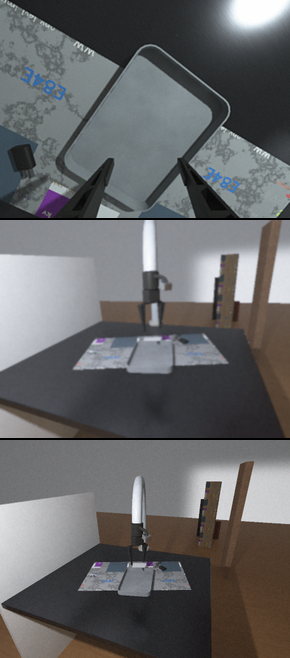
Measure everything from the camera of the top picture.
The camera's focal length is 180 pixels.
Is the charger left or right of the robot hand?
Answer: Left
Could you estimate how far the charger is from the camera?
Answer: 29cm
